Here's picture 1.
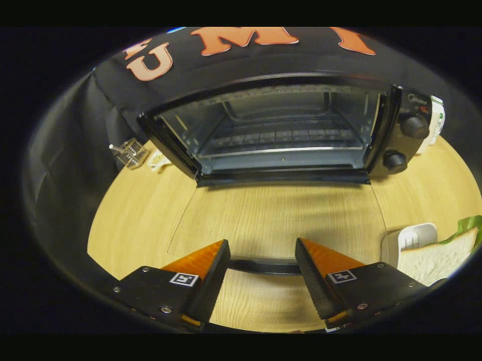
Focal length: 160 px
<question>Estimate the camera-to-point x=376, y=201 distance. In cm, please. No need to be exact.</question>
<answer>The depth is 19 cm.</answer>
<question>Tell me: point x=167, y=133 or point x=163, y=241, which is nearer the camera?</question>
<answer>point x=167, y=133</answer>
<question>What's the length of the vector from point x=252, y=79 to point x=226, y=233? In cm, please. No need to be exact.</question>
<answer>It's about 24 cm.</answer>
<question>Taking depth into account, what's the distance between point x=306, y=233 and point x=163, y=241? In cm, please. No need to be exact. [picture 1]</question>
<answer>Somewhere around 26 cm.</answer>
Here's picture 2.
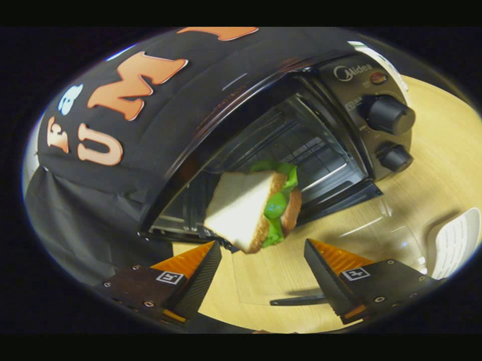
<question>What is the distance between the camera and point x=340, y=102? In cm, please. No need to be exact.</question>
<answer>Maybe 7 cm.</answer>
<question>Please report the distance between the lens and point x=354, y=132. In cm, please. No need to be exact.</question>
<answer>The camera is 9 cm from point x=354, y=132.</answer>
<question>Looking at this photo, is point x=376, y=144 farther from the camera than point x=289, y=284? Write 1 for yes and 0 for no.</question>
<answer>0</answer>
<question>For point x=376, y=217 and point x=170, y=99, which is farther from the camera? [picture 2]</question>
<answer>Point x=170, y=99 is the farther one.</answer>
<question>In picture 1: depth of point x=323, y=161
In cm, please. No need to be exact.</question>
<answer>Roughly 24 cm.</answer>
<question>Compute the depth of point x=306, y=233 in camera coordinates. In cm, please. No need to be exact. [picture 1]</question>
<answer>Depth: 20 cm.</answer>
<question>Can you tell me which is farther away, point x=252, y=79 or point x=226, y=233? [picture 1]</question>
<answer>That would be point x=226, y=233.</answer>
